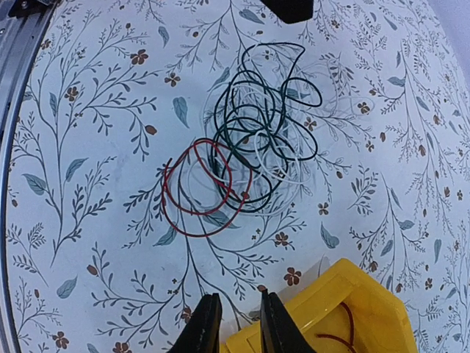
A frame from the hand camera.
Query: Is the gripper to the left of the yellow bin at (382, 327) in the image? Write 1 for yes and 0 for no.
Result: 1
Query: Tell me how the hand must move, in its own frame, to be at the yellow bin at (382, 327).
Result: right: 12.1 cm, down: 9.5 cm, forward: 2.5 cm
